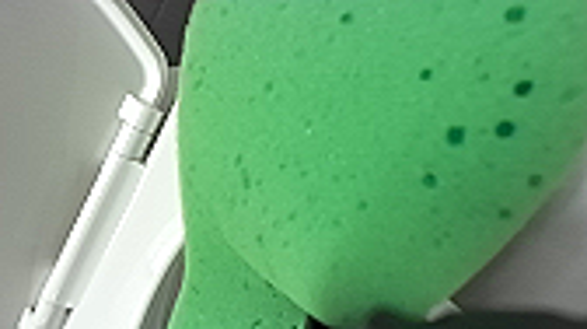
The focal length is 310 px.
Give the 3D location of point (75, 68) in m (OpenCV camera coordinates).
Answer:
(-0.148, -0.070, 0.214)

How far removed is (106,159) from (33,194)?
57 millimetres

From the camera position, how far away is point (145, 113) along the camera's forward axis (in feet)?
0.772

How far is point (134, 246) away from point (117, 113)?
0.104 metres

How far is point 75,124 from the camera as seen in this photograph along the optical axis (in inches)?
8.93

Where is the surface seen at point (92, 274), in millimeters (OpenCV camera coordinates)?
(-155, 86, 244)

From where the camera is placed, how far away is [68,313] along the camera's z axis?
0.251 meters

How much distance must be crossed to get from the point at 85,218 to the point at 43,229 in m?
0.035

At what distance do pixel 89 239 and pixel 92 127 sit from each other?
88 millimetres

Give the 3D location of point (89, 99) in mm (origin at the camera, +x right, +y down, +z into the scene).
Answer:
(-146, -50, 226)

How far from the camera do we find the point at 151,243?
22.8 centimetres

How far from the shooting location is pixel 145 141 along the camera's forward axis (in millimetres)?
238

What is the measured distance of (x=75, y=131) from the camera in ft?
0.749

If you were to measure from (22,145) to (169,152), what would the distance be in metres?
0.100

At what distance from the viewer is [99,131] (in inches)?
9.29

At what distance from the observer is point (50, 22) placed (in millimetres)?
197

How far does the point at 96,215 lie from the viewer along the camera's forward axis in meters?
0.237
